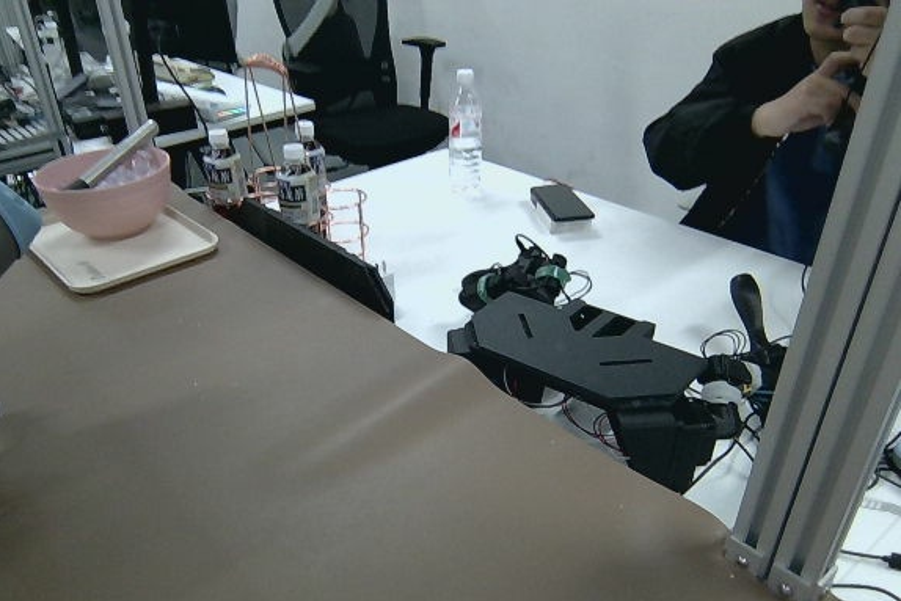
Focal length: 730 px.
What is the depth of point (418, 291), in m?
1.14
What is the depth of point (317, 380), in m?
0.77
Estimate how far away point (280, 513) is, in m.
0.61
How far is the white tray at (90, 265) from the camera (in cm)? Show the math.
True span ≈ 25.2 cm
Edge pixels: (43, 261), (217, 239)
Span in pixels = √((217 − 43)² + (261 − 239)²) = 175 px
Distance = focal length × true span / span in pixels = 730 × 25.2 / 175 = 105.1 cm
